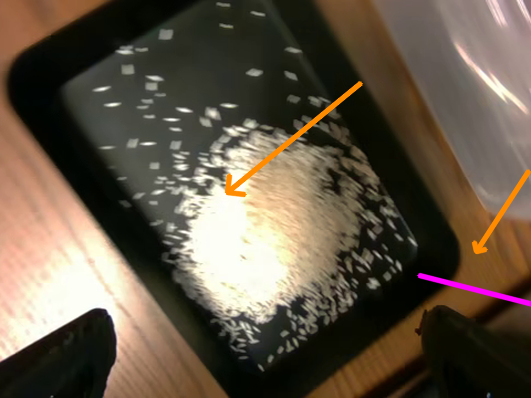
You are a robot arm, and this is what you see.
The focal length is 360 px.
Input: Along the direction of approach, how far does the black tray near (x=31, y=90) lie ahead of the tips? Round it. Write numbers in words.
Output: fifteen centimetres
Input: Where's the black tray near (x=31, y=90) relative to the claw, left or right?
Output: left
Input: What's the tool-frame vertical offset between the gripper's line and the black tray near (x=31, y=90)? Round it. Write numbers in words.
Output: up four centimetres
